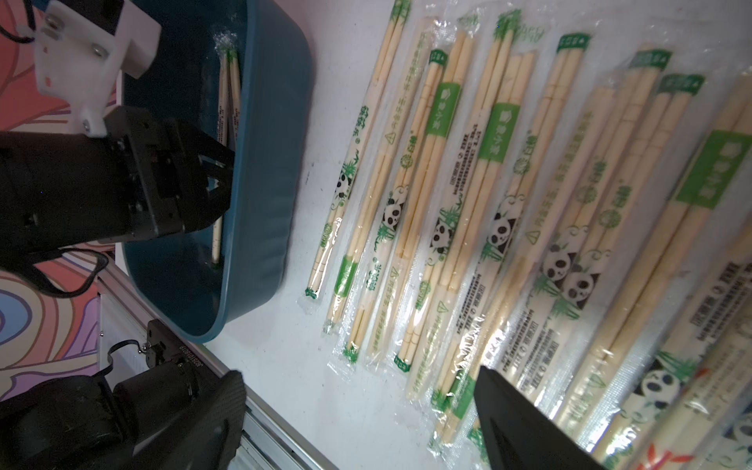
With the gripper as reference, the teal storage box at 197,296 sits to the left.
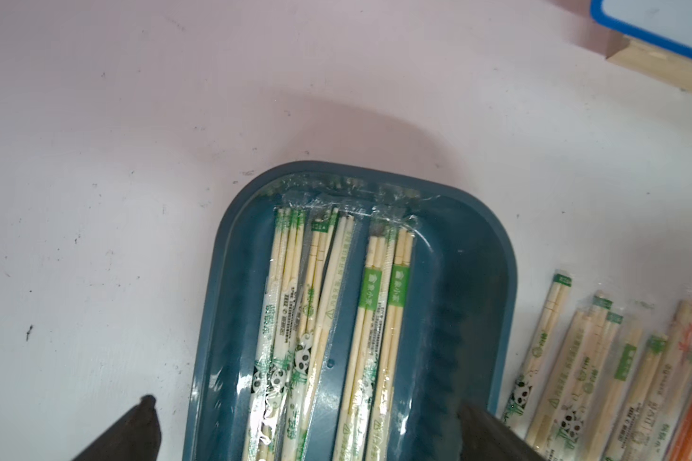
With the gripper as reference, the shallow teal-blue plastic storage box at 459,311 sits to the right.
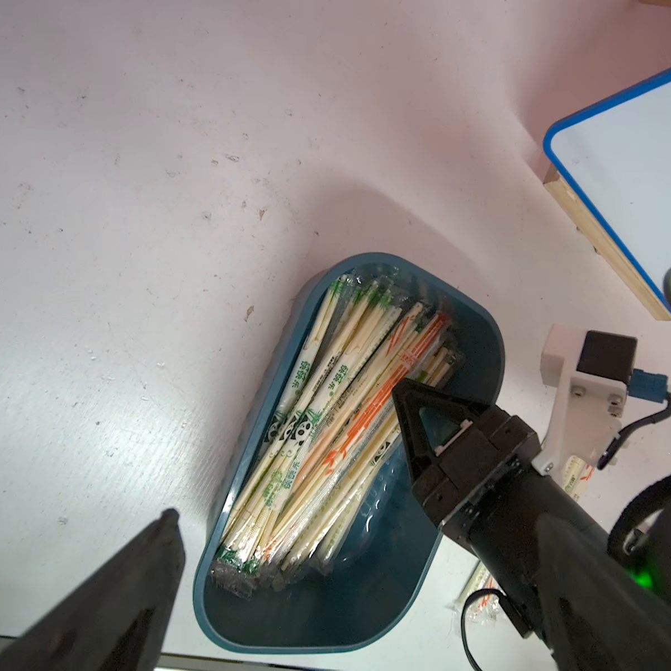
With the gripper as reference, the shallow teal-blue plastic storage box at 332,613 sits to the left.
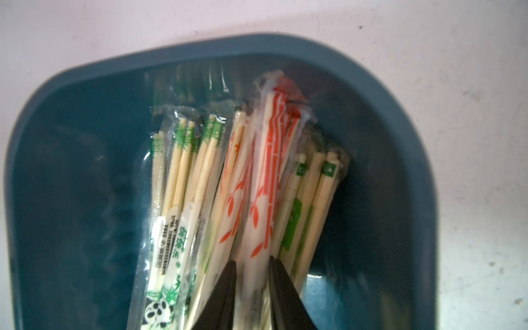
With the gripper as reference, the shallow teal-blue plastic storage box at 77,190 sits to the left.
